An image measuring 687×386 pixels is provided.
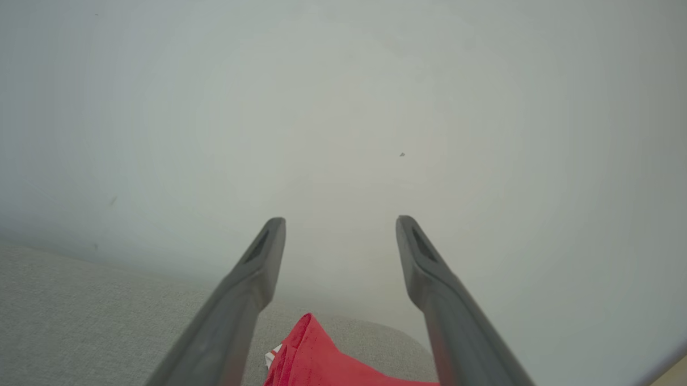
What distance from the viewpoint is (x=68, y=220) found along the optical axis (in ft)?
1.293

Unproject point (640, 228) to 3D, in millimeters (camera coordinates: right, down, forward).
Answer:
(501, 59, 429)

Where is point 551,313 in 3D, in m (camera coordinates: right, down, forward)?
(0.397, 0.229, 0.489)

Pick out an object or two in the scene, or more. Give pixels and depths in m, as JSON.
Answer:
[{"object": "worktop", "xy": [71, 321], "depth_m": 0.226}, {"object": "wall", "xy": [349, 106], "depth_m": 0.360}]

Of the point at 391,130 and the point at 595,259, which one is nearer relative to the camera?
the point at 391,130

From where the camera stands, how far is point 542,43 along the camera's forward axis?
0.342 metres

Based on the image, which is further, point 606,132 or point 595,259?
point 595,259

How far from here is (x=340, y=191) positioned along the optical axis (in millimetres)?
397

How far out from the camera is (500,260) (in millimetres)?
447

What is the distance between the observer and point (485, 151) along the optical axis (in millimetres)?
385

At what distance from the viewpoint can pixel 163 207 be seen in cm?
39.4

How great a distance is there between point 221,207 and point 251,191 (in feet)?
0.166

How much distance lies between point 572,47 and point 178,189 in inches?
21.59

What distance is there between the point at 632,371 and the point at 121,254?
110.9 centimetres

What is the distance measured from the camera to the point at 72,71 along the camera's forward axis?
33.2 cm

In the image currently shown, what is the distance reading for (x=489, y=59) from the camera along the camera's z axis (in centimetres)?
34.6

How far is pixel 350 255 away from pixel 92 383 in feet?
1.049
